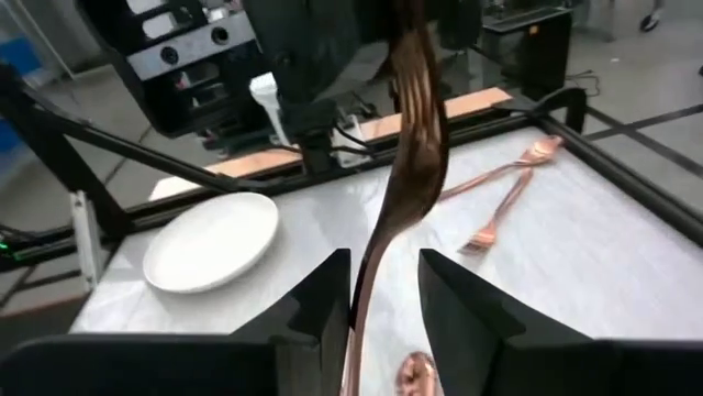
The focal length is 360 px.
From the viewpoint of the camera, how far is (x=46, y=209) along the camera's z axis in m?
2.701

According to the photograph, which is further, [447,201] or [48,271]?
[48,271]

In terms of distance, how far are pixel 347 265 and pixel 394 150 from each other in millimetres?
520

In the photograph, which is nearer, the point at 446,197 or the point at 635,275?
the point at 635,275

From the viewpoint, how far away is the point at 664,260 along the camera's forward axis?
0.339 metres

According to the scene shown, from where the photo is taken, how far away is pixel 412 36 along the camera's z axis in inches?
2.77

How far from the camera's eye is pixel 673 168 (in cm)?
163.8

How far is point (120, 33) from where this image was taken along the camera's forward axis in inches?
5.13

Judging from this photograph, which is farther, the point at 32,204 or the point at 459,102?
the point at 32,204

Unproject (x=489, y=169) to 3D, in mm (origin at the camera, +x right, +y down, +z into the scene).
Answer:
(200, -43, 514)

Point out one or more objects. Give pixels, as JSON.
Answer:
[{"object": "copper utensil", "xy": [412, 132]}]

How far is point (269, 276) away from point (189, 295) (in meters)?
0.110

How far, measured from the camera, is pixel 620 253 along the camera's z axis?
35.6 cm

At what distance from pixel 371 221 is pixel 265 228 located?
0.150 meters

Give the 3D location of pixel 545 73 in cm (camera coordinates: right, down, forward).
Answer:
(133.8, -87.3, 243.2)

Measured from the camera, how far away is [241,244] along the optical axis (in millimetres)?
489

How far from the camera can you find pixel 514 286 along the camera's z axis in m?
0.357

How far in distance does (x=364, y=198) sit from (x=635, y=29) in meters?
3.670
